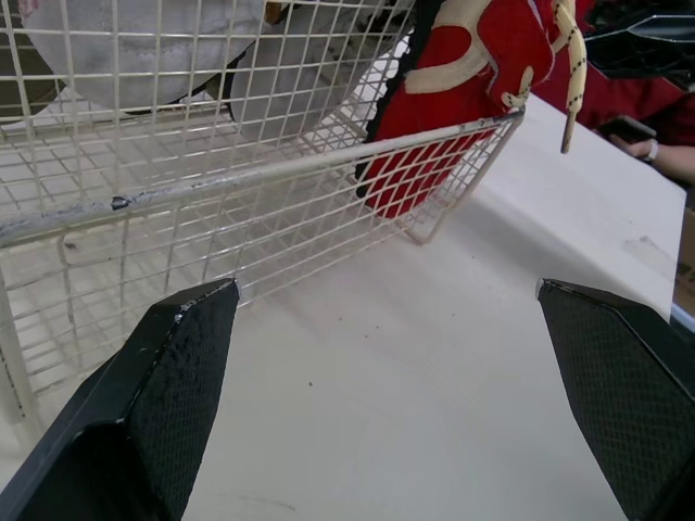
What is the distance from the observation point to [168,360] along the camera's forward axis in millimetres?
65

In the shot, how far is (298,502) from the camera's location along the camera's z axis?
15.2 cm

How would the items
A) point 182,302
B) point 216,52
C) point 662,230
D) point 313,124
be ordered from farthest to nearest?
point 662,230 → point 313,124 → point 216,52 → point 182,302

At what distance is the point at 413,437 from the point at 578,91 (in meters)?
0.156

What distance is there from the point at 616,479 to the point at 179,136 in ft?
0.860

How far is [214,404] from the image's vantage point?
0.281ft

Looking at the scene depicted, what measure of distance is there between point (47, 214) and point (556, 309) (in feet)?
0.338

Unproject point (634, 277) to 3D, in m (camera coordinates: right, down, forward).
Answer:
(0.247, 0.017, 0.371)

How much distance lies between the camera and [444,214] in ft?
0.947

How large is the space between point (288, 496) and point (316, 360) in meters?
0.060

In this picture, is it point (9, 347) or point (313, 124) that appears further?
point (313, 124)

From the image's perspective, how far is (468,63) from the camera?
0.597ft

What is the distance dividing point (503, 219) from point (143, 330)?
32.9 centimetres

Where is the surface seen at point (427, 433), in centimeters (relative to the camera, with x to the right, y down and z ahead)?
(3.4, 7.8, 19.1)

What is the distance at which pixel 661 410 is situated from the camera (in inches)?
2.40

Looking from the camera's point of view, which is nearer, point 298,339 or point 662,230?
point 298,339

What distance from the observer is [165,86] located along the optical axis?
6.40 inches

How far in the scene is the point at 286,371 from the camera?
0.188 meters

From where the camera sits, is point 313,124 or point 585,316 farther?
point 313,124

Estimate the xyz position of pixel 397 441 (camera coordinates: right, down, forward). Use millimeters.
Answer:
(20, 79, 183)

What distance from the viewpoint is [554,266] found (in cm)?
33.3

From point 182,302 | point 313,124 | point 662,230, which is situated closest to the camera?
point 182,302

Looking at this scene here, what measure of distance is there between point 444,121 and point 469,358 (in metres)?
0.125
